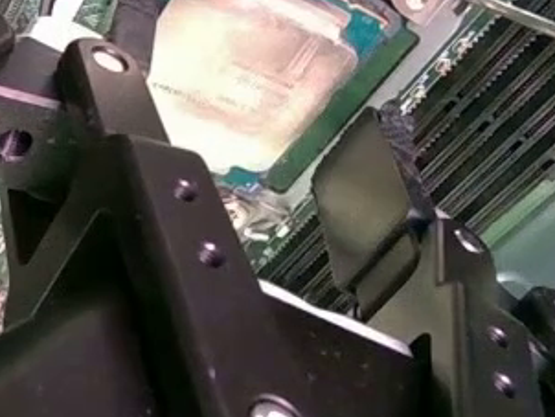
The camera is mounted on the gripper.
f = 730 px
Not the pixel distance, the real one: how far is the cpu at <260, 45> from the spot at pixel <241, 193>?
Approximately 4.3 centimetres.
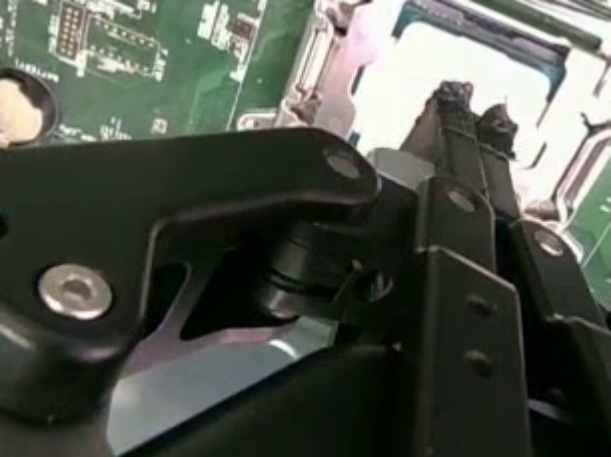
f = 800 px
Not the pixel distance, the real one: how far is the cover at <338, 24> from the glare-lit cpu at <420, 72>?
Approximately 2.4 centimetres.
